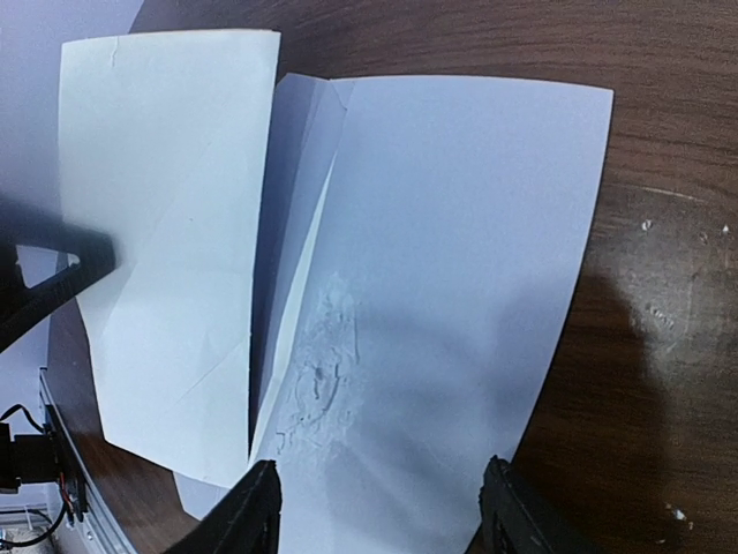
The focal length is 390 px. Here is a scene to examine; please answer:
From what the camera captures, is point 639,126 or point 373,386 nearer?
point 639,126

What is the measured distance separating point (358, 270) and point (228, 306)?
5.4 centimetres

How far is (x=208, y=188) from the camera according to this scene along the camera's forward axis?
0.440ft

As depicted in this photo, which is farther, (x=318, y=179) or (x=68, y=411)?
(x=68, y=411)

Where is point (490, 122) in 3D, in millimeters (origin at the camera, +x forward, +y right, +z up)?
(110, 35, 46)

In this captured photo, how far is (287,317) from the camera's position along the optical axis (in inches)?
5.64

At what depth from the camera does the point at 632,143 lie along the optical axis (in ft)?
0.280

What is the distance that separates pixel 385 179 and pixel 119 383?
0.151 metres

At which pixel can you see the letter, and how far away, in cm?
[162,231], 13.7 cm

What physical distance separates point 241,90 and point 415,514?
15.4 centimetres

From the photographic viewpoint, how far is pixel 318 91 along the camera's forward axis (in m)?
0.155

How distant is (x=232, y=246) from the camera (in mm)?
138

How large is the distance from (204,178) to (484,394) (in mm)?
120

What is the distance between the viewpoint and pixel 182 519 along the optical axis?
0.177 metres

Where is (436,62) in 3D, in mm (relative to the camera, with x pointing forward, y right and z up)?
(124, 22, 75)

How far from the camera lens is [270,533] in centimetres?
8.1

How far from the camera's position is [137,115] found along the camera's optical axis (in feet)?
0.393
